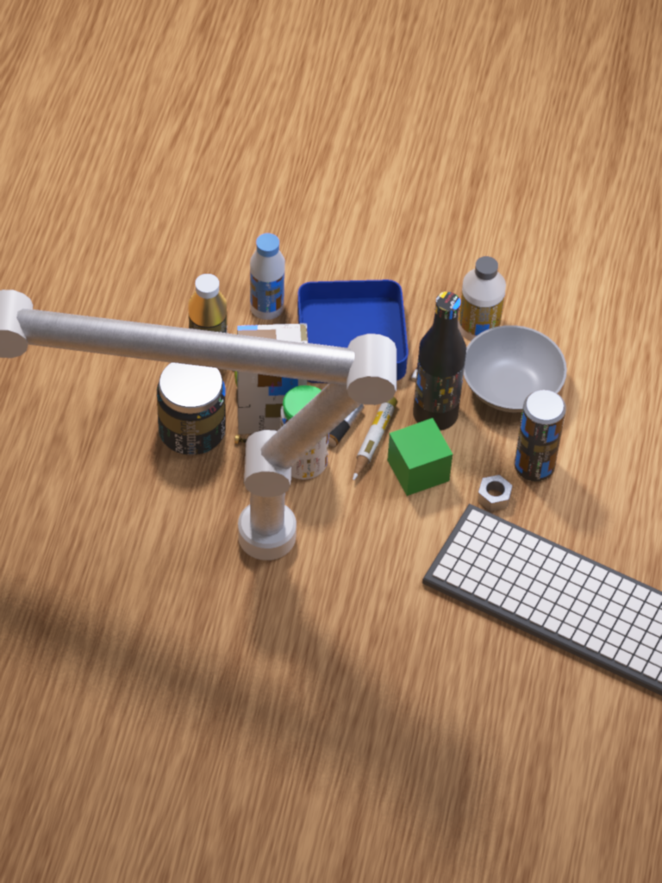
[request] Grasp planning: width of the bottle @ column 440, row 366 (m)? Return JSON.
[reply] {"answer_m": 0.06}
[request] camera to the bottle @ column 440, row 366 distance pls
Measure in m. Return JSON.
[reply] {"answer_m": 3.02}
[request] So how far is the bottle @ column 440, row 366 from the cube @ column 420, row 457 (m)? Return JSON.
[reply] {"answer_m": 0.12}
